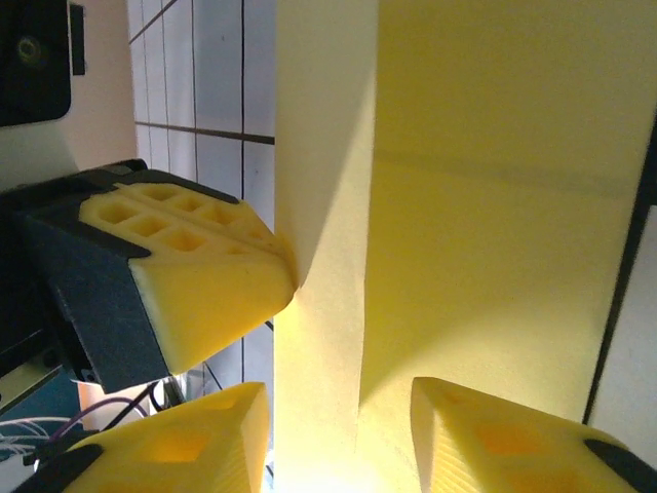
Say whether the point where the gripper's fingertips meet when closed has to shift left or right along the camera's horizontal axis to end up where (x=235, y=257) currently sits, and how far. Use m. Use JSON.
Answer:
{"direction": "left", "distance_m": 0.027}

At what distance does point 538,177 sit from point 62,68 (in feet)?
0.47

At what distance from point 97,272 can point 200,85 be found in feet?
0.75

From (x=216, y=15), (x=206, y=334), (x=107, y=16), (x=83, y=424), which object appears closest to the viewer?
(x=206, y=334)

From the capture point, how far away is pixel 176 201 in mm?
131

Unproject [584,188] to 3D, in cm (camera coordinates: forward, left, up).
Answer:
(8.2, -5.2, 1.3)

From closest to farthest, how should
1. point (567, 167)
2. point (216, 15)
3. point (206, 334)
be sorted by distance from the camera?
point (567, 167), point (206, 334), point (216, 15)

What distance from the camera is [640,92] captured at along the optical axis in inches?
2.86

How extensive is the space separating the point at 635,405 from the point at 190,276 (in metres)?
0.10

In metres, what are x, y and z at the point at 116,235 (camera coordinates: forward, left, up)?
(0.106, 0.056, 0.004)

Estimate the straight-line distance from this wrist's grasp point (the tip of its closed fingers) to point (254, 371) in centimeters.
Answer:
18.1

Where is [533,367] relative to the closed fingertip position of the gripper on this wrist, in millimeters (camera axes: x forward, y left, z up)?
(3, -47, 7)

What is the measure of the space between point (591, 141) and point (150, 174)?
13.5 centimetres

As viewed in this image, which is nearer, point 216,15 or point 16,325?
point 16,325

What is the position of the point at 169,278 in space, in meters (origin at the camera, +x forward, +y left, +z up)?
(0.099, 0.039, -0.007)

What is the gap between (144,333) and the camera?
0.10m

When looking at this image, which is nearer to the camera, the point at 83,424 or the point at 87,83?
the point at 83,424

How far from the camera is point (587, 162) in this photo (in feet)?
0.27

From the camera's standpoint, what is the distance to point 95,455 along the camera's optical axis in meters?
0.06

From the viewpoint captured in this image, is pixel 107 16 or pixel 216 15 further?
pixel 107 16

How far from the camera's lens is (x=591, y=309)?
0.08m

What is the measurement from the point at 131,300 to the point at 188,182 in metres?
0.06

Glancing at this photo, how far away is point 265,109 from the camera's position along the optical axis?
205 mm

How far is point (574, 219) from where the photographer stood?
0.09 m

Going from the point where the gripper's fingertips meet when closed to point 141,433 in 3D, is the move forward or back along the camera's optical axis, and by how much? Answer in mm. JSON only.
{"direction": "back", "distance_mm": 25}

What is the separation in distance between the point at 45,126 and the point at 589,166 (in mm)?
154

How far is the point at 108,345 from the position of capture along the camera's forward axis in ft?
0.37
